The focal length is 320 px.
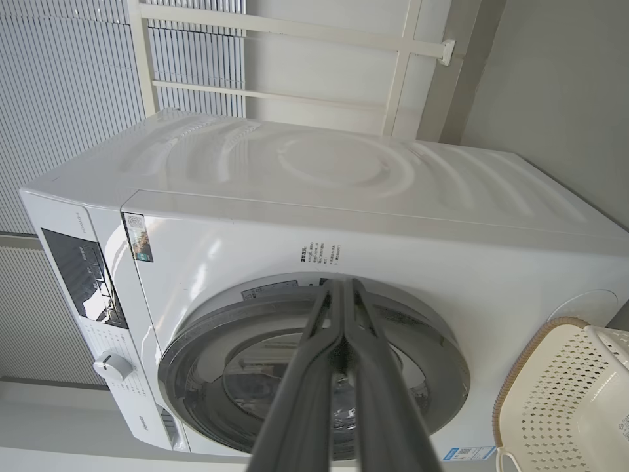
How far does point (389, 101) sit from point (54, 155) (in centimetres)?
125.4

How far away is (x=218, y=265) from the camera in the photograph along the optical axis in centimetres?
40.9

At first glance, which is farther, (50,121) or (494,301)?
(50,121)

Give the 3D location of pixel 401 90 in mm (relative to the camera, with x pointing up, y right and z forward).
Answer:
(490, 290, 1059)

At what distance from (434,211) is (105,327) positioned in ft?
1.731

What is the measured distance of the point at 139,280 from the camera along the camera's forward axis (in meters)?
0.444

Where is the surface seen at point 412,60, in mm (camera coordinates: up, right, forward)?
(576, 320, 1030)

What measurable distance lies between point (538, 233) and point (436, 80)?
0.796 m

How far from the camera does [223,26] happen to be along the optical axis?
97.7 cm

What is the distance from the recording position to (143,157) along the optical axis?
18.89 inches

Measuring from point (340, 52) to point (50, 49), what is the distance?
94.5 centimetres

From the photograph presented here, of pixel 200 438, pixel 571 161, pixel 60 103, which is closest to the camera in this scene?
pixel 571 161

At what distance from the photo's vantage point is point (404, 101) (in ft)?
3.611

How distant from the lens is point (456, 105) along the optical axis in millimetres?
938

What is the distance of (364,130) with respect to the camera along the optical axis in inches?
45.72

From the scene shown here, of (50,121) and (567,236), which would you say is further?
(50,121)

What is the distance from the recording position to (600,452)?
0.457m

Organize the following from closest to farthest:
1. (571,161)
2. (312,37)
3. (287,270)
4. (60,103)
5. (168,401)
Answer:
(287,270) < (168,401) < (571,161) < (312,37) < (60,103)

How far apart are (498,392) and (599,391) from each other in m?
0.148

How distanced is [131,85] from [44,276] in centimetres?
100.8

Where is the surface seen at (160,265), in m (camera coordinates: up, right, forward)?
(-0.038, -0.199, 0.423)

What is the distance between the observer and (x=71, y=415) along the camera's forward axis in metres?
1.802
